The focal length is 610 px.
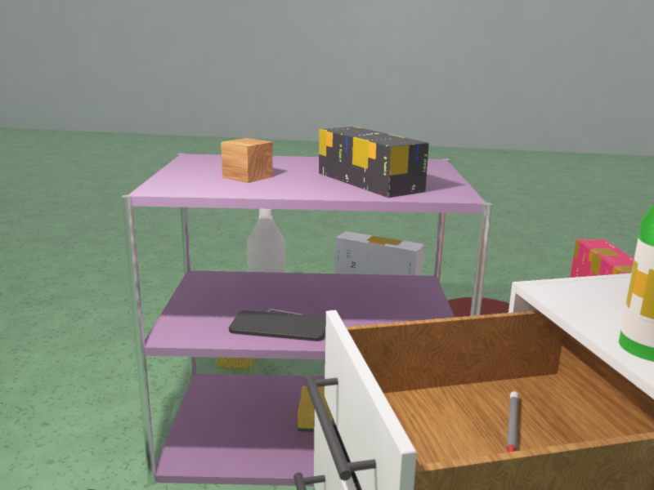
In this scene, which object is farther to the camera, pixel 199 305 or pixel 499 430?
pixel 199 305

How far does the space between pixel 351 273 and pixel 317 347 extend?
1.460 ft

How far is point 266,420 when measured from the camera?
1134 millimetres

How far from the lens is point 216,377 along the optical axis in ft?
4.169

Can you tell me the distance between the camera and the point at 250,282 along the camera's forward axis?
1.156 meters

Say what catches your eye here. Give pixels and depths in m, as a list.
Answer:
- phone [279,325]: 0.971 m
- box [374,160]: 0.867 m
- block [247,160]: 0.913 m
- pen [512,422]: 0.691 m

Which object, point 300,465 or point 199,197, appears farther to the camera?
point 300,465

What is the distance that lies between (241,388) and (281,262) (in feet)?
1.048

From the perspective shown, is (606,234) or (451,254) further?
(606,234)

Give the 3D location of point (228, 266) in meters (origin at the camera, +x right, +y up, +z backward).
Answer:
(-0.307, -0.068, -1.916)

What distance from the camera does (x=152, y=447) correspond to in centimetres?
96.6

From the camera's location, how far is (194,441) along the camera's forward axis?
1.071 metres

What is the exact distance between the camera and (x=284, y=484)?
0.990m

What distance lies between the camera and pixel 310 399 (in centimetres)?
113.6

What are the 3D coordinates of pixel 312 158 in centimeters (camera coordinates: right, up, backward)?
(-2.6, 15.7, -111.5)

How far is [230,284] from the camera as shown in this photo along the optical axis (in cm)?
114.6

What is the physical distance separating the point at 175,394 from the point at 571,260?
4.571 feet

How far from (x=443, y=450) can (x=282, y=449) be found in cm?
46.4
